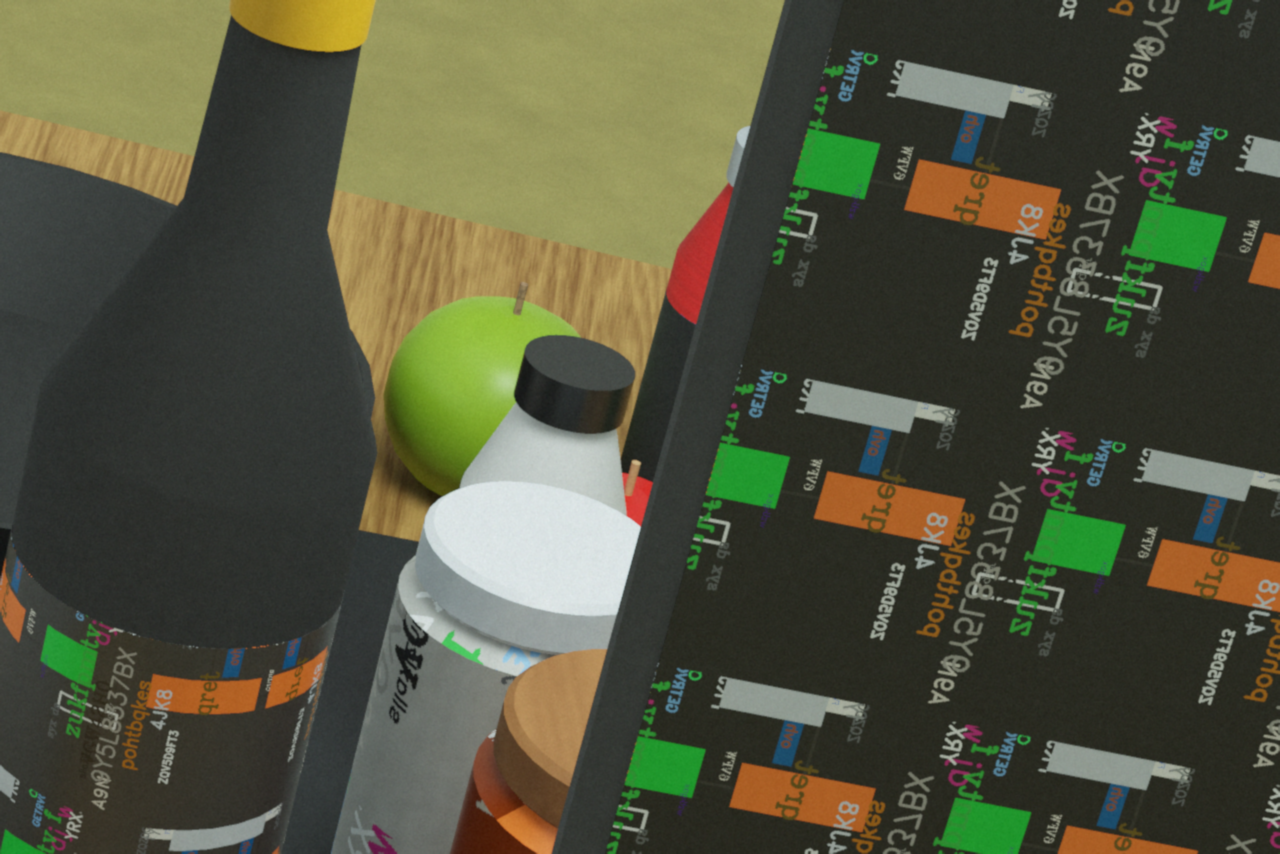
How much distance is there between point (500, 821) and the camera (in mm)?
1041

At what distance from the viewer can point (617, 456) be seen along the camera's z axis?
1.203 meters

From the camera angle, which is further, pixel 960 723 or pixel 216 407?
pixel 216 407

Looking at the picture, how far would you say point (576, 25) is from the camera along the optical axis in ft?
12.113

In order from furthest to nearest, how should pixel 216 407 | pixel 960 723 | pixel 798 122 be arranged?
pixel 216 407, pixel 960 723, pixel 798 122

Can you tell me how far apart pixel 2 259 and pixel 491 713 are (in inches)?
15.05

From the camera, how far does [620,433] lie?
4.830 feet

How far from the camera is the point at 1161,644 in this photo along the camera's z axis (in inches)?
34.14

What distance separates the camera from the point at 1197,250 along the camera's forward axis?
0.829 meters

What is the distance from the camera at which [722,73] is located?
3676 mm

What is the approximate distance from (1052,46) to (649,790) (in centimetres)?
17.0

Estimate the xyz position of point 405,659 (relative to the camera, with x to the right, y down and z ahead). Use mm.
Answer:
(-58, 57, 1125)

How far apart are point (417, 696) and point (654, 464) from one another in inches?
10.98

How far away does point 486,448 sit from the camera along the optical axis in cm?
120.5

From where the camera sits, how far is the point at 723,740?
34.43 inches

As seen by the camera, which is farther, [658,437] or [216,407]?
[658,437]

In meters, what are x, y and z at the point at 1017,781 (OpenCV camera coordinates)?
(0.073, 0.069, 0.881)

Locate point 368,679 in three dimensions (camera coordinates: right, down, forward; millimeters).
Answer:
(-77, 72, 1297)

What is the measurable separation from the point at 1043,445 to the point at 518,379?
1.194ft

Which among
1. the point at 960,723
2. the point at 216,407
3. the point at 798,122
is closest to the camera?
the point at 798,122

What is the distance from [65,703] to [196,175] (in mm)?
123

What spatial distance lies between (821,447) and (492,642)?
27.8 centimetres
